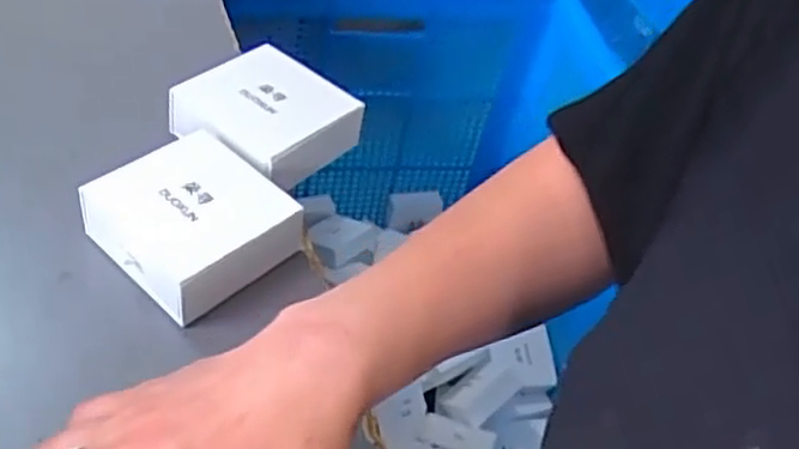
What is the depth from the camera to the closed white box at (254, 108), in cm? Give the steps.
Edges: (191, 77), (346, 153)
Real size across the view: about 11.4 cm
Size in the image = sqrt((346 - 191)^2 + (153 - 77)^2) = 173 px
Focal length: about 810 px
Distance = focal length * real size / size in the image = 810 * 11.4 / 173 = 53.4 cm
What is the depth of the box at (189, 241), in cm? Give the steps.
Edges: (118, 267), (261, 173)
Real size across the view: about 9.9 cm
Size in the image = sqrt((261 - 118)^2 + (267 - 173)^2) = 171 px
Distance = focal length * real size / size in the image = 810 * 9.9 / 171 = 46.9 cm
